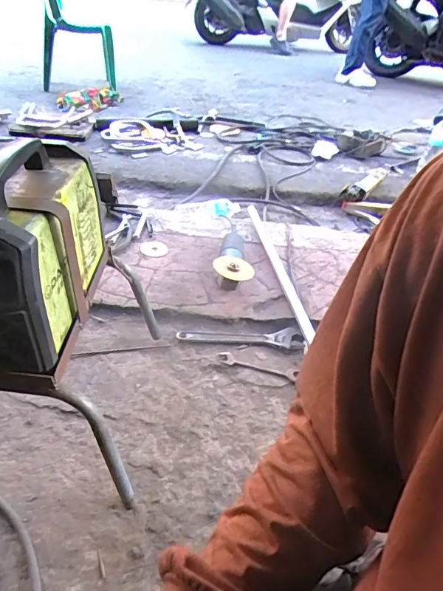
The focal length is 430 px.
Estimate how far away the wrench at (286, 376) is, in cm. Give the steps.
Edges: (217, 356), (296, 377)
Real size across the view: about 17.4 cm
Size in the image = sqrt((296 - 217)^2 + (377 - 356)^2) = 82 px
Depth = focal length * real size / size in the image = 430 * 17.4 / 82 = 91.2 cm
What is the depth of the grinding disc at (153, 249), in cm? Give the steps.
Edges: (139, 249), (168, 249)
Real size across the view: about 8.2 cm
Size in the image = 168 - 139 = 29 px
Depth = focal length * real size / size in the image = 430 * 8.2 / 29 = 121.6 cm
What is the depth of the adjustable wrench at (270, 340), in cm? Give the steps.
Edges: (177, 338), (302, 338)
Real size across the view: about 28.6 cm
Size in the image = 302 - 177 = 125 px
Depth = focal length * real size / size in the image = 430 * 28.6 / 125 = 98.4 cm
